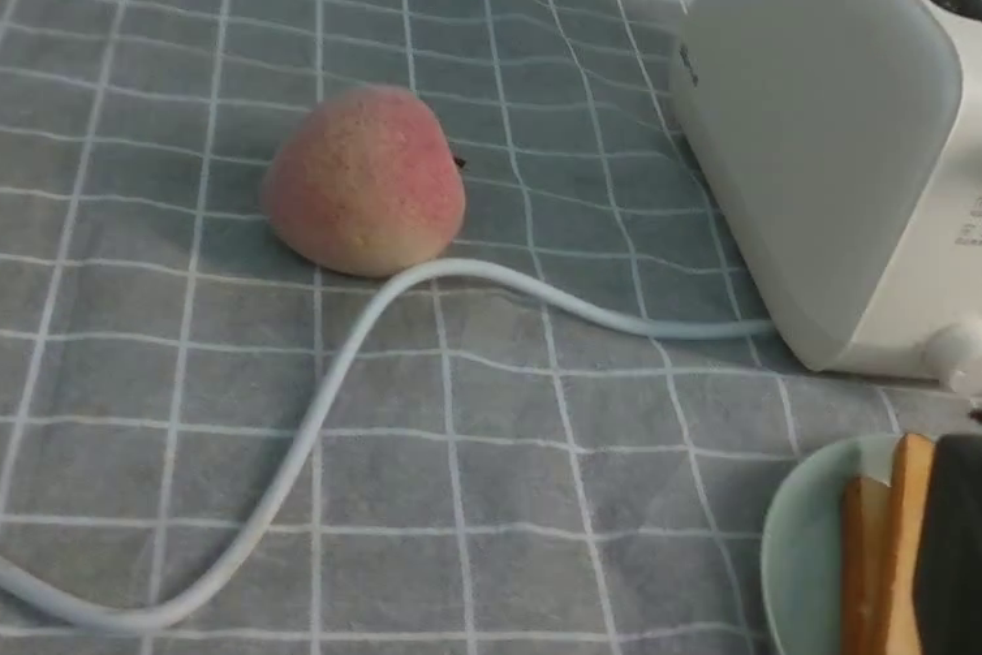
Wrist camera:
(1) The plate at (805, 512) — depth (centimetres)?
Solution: ~42.7 cm.
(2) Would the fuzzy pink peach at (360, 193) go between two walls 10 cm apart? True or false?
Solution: True.
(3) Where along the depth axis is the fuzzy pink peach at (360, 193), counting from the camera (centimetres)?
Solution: ~43.6 cm.
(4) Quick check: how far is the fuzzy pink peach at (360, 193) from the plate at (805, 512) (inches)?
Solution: ~7.9 in.
